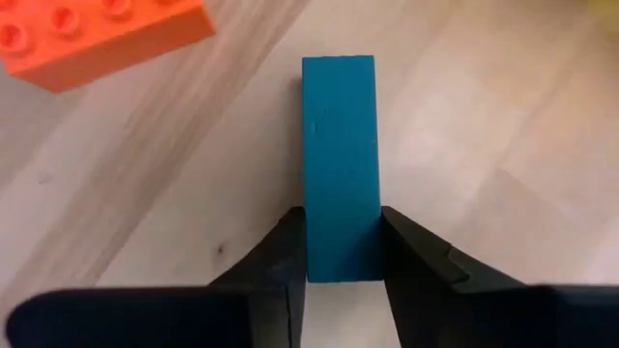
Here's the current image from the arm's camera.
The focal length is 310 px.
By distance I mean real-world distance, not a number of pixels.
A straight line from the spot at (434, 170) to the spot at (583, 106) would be 0.065 m long.
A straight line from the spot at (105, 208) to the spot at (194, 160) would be 0.038 m long.
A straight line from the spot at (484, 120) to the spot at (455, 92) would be 0.015 m long.
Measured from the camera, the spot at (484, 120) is 0.120 m away.
